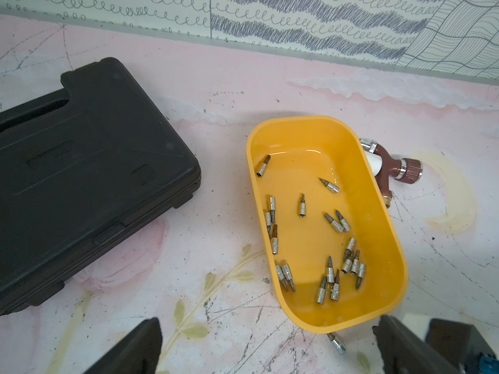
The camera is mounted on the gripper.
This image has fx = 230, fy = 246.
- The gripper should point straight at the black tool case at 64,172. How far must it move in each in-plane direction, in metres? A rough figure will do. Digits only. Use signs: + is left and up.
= +0.21, +0.01
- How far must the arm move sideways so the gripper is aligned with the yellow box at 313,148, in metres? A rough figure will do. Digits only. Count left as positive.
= -0.07
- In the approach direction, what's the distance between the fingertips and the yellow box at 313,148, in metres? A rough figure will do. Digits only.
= 0.30
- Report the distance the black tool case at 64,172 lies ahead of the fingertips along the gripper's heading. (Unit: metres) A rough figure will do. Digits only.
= 0.16
